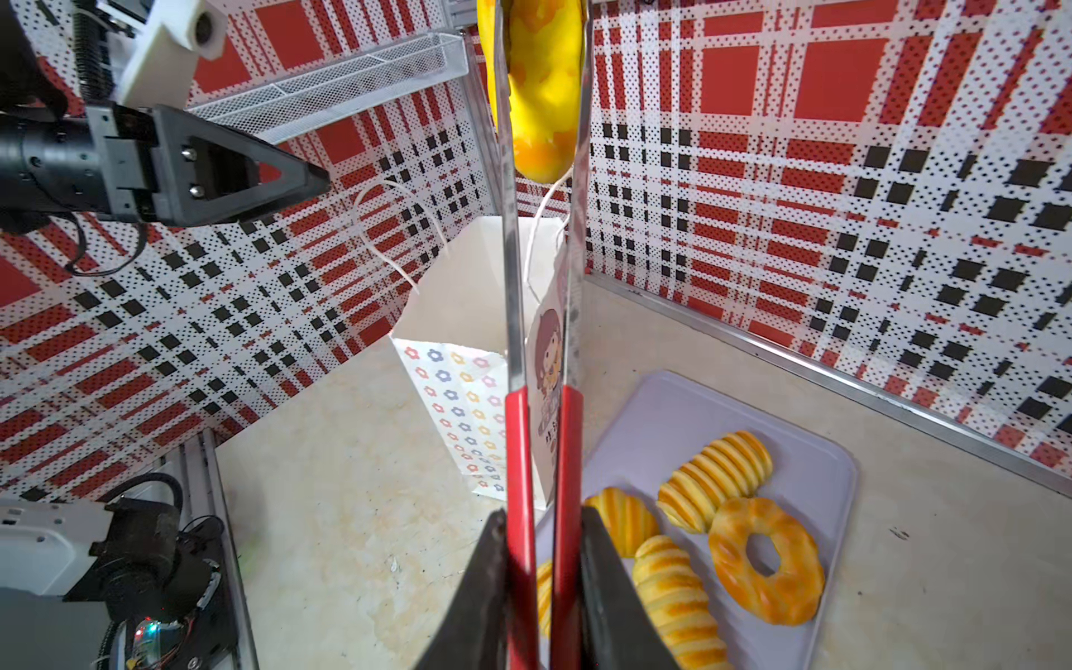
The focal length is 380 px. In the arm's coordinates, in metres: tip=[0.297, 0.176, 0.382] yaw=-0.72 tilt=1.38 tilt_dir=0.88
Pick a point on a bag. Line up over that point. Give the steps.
Bag: pixel (444, 352)
Going straight down, the gripper lands at: (539, 541)
Offset right in the picture ≈ -0.096 m
Offset up in the picture ≈ 0.197 m
Picture right, in the arm's axes = (cos(yaw), sin(yaw)) = (cos(-0.72), sin(-0.72)) = (0.752, -0.659)
Picture up, in the arm's axes = (-sin(yaw), cos(yaw)) = (0.659, 0.752)
Move = offset right * picture right + offset up * picture up = -0.096 * (0.752, -0.659) + 0.197 * (0.659, 0.752) = (0.058, 0.211) m
Goal = tip + move = (0.297, 0.176) + (0.058, 0.211) = (0.355, 0.387) m
Distance to move = sqrt(0.058^2 + 0.211^2) = 0.219 m
Lined up before the move (within 0.02 m)? 0.219 >= 0.02, so no
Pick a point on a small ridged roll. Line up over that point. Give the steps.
Small ridged roll: pixel (731, 468)
Going straight down, the gripper lands at: (539, 541)
Offset right in the picture ≈ 0.173 m
Offset up in the picture ≈ 0.197 m
Picture right, in the arm's axes = (cos(yaw), sin(yaw)) = (cos(-0.72), sin(-0.72)) = (0.752, -0.659)
Picture up, in the arm's axes = (-sin(yaw), cos(yaw)) = (0.659, 0.752)
Move = offset right * picture right + offset up * picture up = 0.173 * (0.752, -0.659) + 0.197 * (0.659, 0.752) = (0.260, 0.034) m
Goal = tip + move = (0.297, 0.176) + (0.260, 0.034) = (0.557, 0.210) m
Distance to move = sqrt(0.260^2 + 0.034^2) = 0.262 m
Lined up before the move (within 0.02 m)? 0.262 >= 0.02, so no
